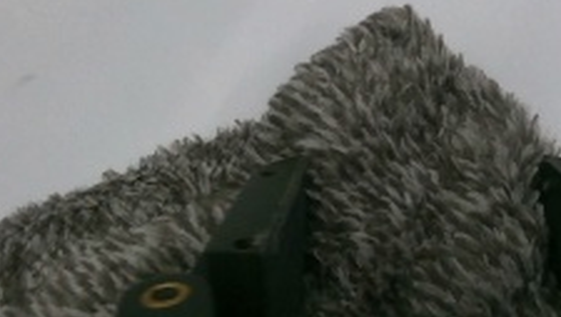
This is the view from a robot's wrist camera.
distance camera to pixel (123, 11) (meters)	0.17
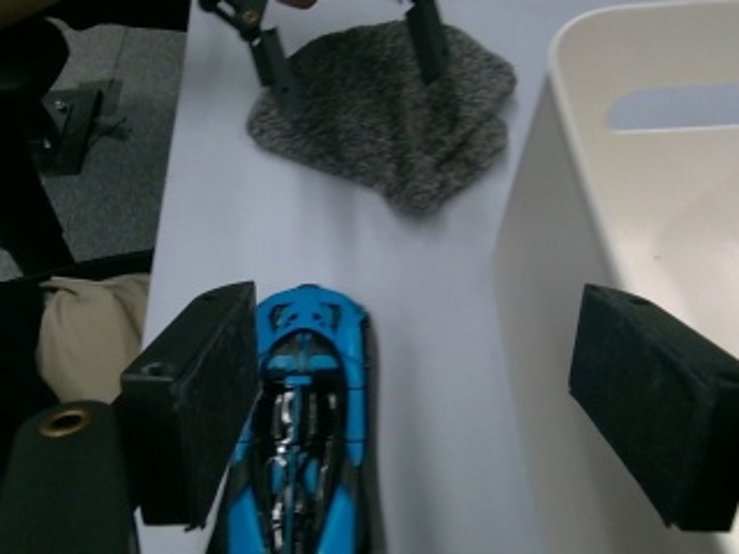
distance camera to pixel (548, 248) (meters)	0.19
